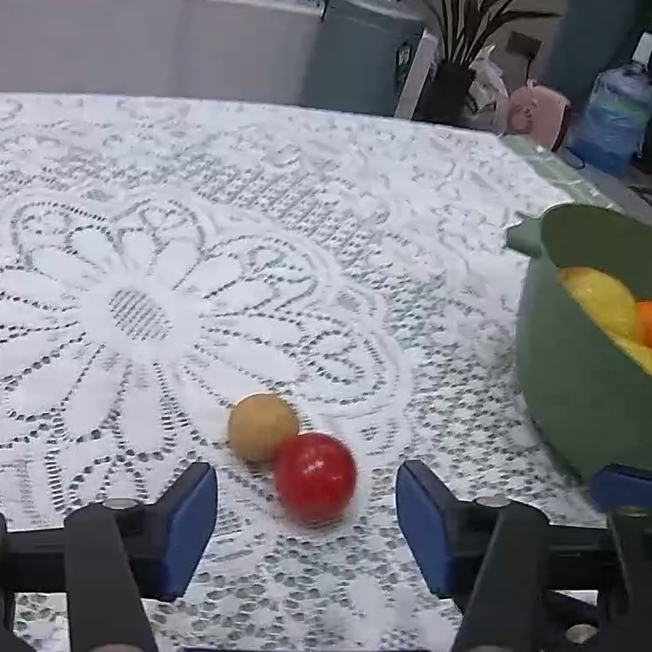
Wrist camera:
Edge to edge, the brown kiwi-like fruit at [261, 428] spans 2.8 cm.
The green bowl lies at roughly 23.7 cm from the camera.
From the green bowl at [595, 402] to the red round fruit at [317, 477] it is 11.6 cm.
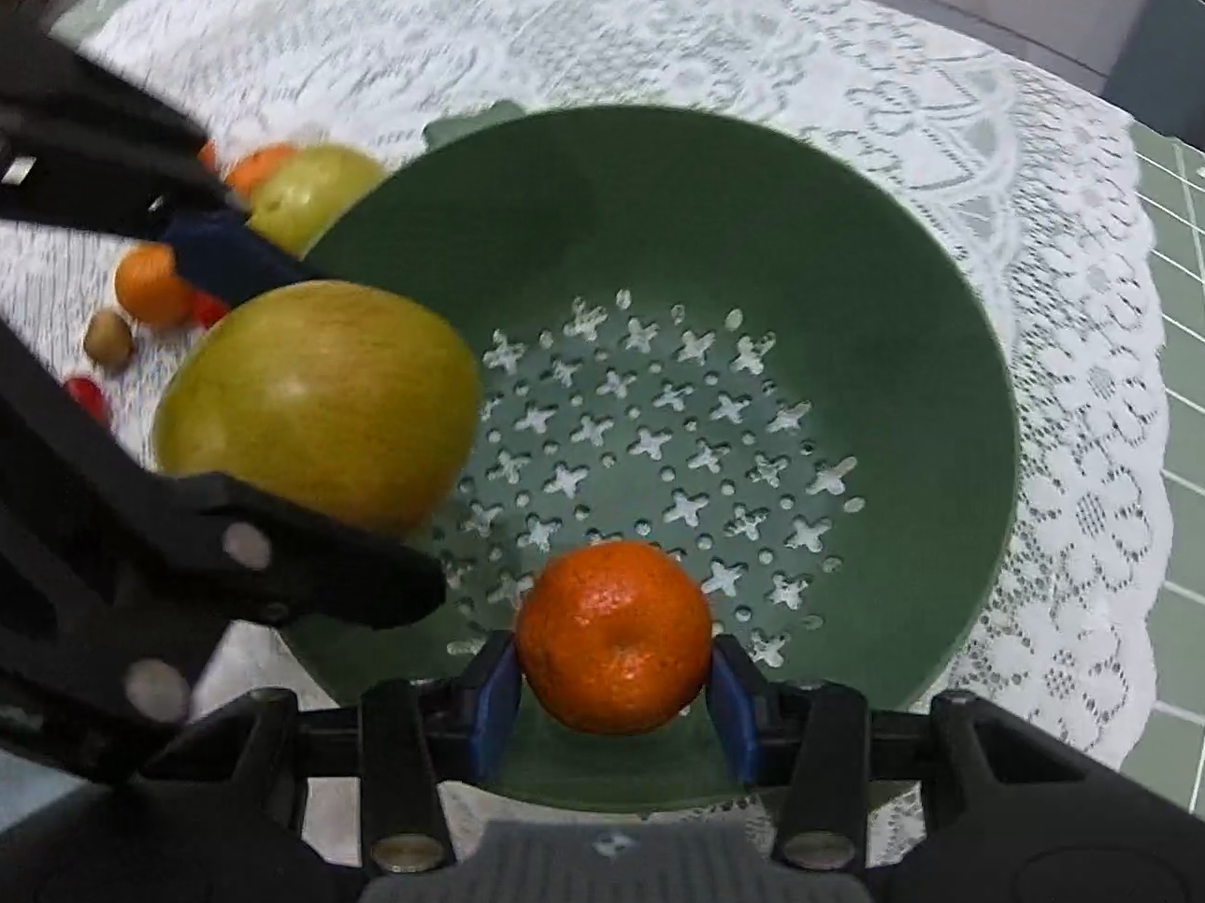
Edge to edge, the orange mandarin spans 3.9 cm.
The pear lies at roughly 10.9 cm from the camera.
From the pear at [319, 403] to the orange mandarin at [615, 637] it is 6.7 cm.
